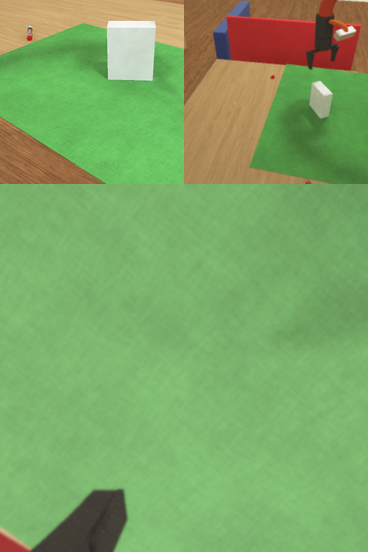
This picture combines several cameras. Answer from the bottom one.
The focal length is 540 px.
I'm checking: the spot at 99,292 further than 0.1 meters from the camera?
yes

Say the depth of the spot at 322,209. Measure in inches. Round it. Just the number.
10

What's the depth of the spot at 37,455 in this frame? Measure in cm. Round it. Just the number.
31

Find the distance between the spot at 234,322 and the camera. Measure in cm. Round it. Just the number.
27

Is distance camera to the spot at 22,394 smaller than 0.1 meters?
no

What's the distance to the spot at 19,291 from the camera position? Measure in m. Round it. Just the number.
0.29

